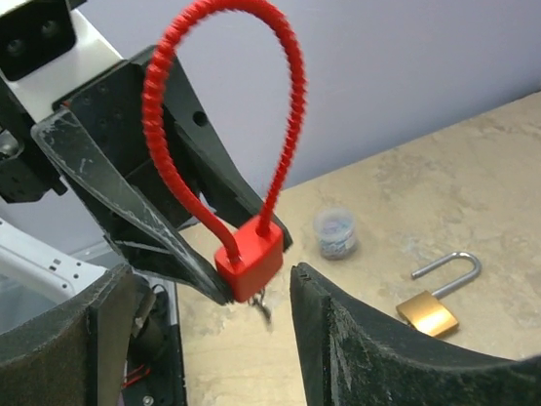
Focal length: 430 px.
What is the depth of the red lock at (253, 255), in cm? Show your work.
True size ≈ 3.5 cm
Opposite edges: (227, 282), (280, 229)
Size in the image = sqrt((280 - 227)^2 + (282 - 229)^2) = 75 px
Depth = focal length * true size / size in the image = 430 * 3.5 / 75 = 20.1 cm
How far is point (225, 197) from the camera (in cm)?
22.8
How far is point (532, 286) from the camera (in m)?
0.495
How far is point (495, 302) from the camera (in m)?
0.498
